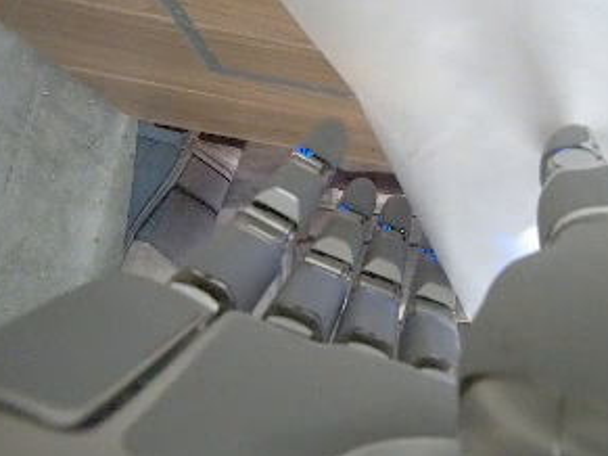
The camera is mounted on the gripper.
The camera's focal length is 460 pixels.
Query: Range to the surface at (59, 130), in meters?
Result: Approximately 0.76 m
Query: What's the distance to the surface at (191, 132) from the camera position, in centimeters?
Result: Approximately 87 cm
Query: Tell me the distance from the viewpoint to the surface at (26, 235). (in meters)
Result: Approximately 0.72 m
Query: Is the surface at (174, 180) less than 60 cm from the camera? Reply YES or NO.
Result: NO
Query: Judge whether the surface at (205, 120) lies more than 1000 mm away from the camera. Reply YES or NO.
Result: NO
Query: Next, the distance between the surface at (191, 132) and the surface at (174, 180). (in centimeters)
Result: Approximately 8 cm
